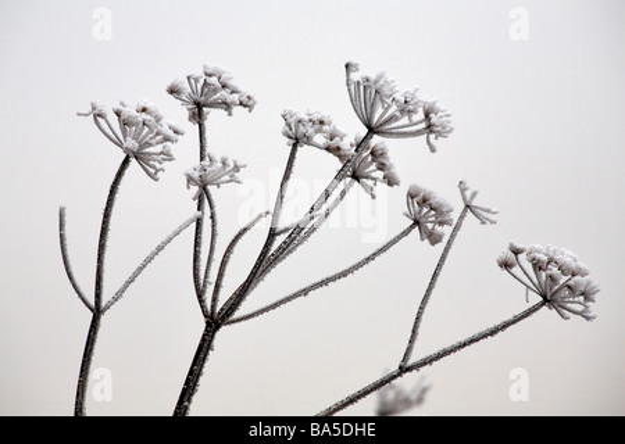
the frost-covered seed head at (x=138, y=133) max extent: 70 mm
